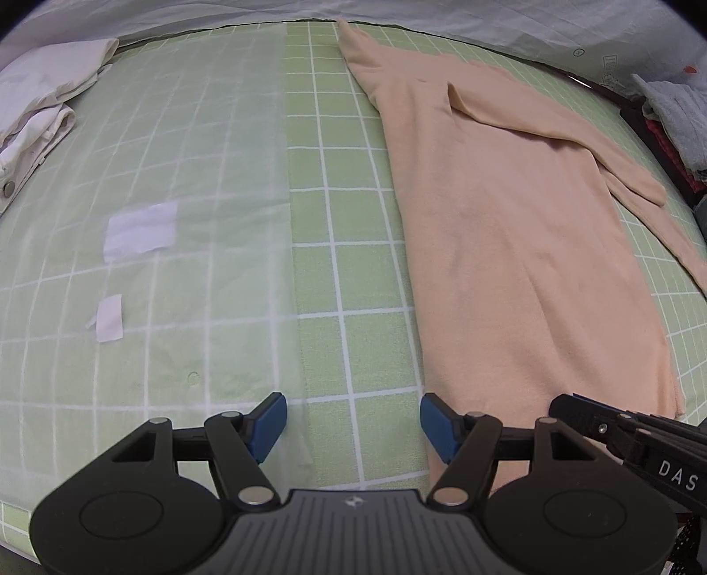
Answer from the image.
What's the z-distance of the surface at (x=585, y=375) from the camera? A rough figure will do. Reply in plain English.
The depth is 0.19 m.
Please determine how far apart the surface at (x=307, y=481) and the green mat @ (x=336, y=274) are. A rough figure will do. Reply in plain English.
Straight line: 0.12 m.
how far the surface at (x=585, y=375) from the surface at (x=442, y=351)
A rough figure will do. Reply in plain English.
0.12 m
From the surface at (x=172, y=214), how far is the surface at (x=186, y=300)? A rough figure will do. Reply in plain English.
Roughly 0.07 m.
What's the straight distance from the surface at (x=118, y=218) over to the surface at (x=332, y=351)? A rough figure will do. Reply in plain English.
Just about 0.18 m.
Does the gap between the lens and the surface at (x=307, y=481) exceed 0.1 m?
yes
How far does the camera sit from the surface at (x=442, y=351)? A rough figure will do. Reply in plain English.
That's 0.17 m.
